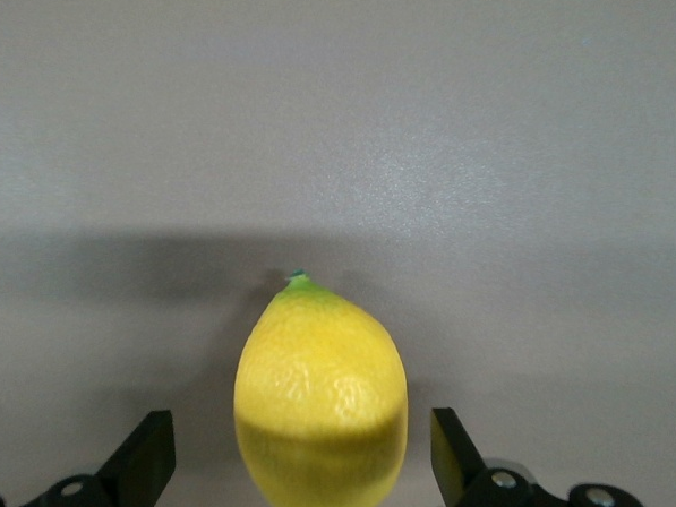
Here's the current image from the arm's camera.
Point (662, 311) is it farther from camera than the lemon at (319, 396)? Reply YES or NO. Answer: YES.
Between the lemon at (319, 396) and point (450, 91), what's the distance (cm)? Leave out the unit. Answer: 12.9
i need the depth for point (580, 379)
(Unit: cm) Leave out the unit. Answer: 18.9
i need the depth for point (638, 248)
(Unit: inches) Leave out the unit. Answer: 7.3
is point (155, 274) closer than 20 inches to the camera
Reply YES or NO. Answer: YES.
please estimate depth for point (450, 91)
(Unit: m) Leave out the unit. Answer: 0.178
